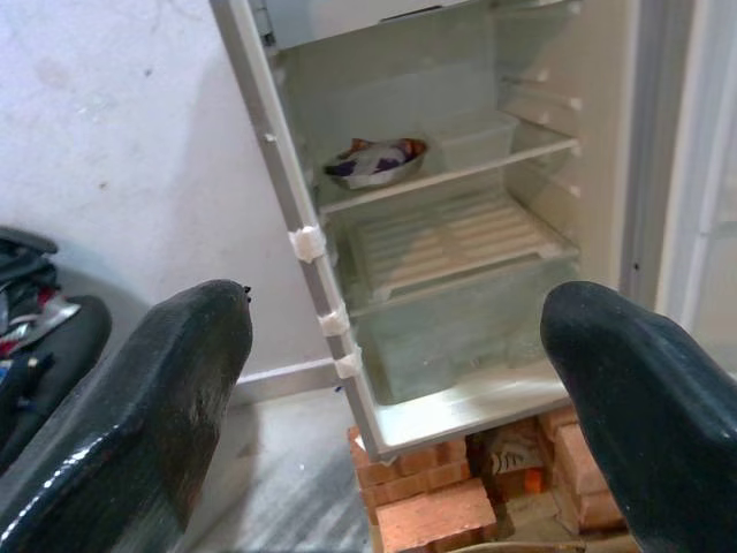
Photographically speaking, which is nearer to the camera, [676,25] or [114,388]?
[114,388]

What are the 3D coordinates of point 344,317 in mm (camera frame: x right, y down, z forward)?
(-37, 58, 644)

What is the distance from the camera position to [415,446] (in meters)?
0.802

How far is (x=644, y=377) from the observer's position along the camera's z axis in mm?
69

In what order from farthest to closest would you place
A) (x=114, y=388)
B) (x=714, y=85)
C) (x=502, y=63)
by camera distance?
(x=502, y=63)
(x=714, y=85)
(x=114, y=388)

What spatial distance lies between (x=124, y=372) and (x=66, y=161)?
1027 mm

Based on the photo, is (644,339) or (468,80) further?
(468,80)

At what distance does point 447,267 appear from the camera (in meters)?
0.753

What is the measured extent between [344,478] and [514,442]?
37.3cm

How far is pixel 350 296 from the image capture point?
2.496ft

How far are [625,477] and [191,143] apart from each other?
965 millimetres

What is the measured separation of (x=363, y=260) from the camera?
82.1 cm

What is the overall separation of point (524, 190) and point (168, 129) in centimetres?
68.1

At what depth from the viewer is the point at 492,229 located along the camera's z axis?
82.1 centimetres

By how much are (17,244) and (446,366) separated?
2.713 feet

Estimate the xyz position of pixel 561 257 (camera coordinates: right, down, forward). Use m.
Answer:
(0.302, -0.028, 0.748)

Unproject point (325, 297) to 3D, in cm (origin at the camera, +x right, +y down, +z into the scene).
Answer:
(-6.0, 2.9, 60.7)

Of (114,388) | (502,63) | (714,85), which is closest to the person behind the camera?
(114,388)

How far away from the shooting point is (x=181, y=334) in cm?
7.1

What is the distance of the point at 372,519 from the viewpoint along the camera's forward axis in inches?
35.45

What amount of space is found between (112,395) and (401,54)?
0.857 metres

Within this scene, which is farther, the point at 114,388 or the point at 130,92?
the point at 130,92

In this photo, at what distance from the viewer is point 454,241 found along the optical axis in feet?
2.675
